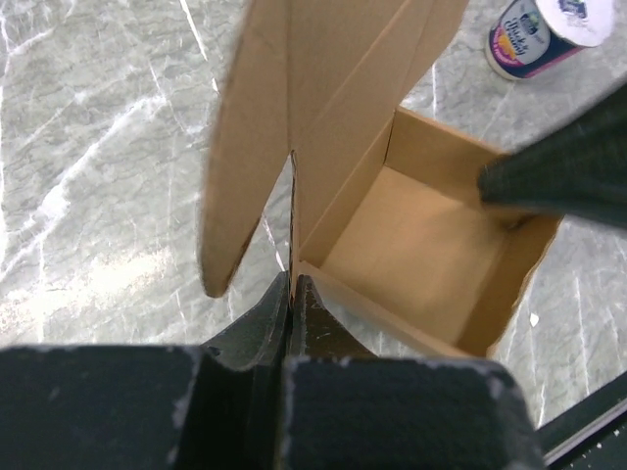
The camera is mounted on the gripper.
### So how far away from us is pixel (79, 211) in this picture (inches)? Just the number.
8.8

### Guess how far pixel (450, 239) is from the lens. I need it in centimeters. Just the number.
26.8

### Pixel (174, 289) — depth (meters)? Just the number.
0.231

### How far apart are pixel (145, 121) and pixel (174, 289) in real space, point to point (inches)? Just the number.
4.2

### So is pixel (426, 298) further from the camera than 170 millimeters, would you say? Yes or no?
yes

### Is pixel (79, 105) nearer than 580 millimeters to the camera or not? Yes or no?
yes

